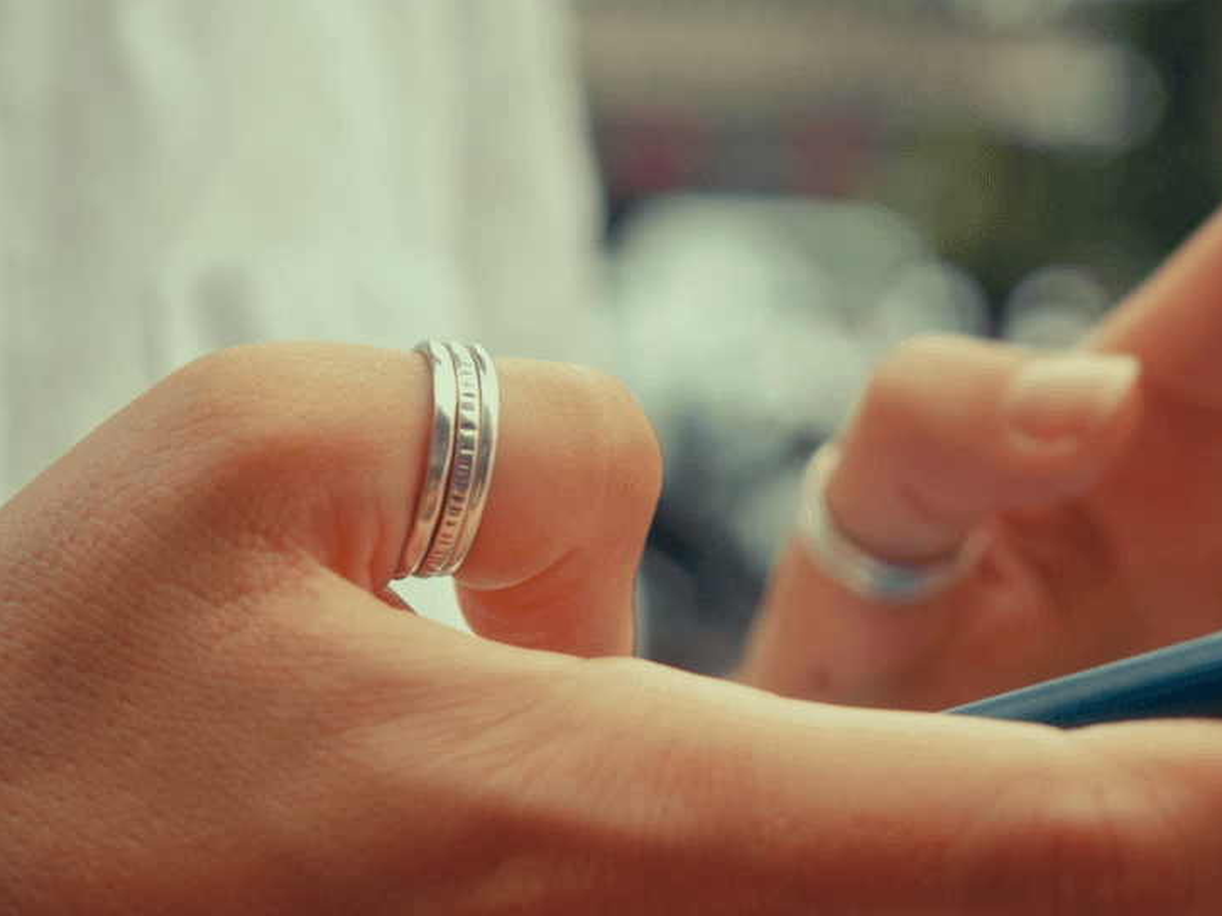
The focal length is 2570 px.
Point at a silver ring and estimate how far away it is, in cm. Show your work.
Pixel: (455, 458)
Endpoints: (431, 575), (470, 345)
Size in pixels = √((470 − 431)² + (575 − 345)²) = 233 px
Actual size ≈ 2.1 cm
Depth = focal length × actual size ÷ size in pixels = 2570 × 2.1 ÷ 233 = 23.2 cm
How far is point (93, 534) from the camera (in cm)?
21.9
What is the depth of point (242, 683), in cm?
21.8
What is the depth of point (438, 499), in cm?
23.0
